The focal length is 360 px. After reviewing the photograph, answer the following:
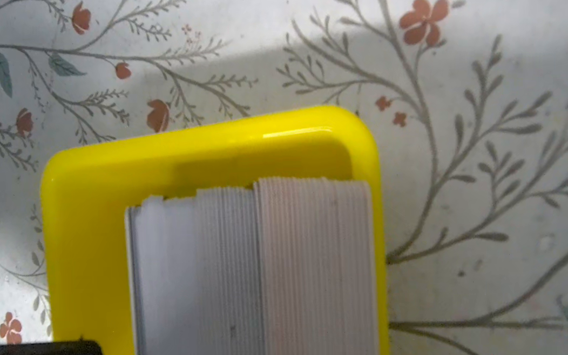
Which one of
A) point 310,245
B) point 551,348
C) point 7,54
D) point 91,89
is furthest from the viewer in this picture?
point 7,54

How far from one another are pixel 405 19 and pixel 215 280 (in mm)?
85

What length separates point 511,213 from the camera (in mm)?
93

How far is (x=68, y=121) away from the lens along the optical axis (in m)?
0.162

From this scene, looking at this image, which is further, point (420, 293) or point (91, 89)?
point (91, 89)

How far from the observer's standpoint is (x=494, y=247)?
9.4 centimetres

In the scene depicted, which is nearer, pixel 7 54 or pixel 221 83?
pixel 221 83

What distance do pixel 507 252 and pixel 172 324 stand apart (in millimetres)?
86

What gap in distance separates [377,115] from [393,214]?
2.8 cm

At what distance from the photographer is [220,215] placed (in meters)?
0.076

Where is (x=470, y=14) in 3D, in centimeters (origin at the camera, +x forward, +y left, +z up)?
(9.9, -5.0, 4.1)

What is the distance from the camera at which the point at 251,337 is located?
0.235ft

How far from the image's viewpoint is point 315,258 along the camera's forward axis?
0.067 m

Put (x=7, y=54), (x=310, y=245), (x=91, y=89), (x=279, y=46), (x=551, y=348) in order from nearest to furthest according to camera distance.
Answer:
(x=310, y=245), (x=551, y=348), (x=279, y=46), (x=91, y=89), (x=7, y=54)

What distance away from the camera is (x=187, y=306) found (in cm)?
7.8

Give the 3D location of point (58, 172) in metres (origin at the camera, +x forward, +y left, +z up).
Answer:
(0.103, 0.061, 0.001)

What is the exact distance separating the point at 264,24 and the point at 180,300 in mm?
87

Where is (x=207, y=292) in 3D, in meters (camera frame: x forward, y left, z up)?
(0.076, 0.016, -0.023)

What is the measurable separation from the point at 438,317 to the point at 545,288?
1.10 inches

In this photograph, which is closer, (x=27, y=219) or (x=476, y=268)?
(x=476, y=268)

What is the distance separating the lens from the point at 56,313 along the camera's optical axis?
0.338ft

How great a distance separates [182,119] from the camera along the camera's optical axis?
0.138 meters

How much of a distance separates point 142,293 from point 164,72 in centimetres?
8.6
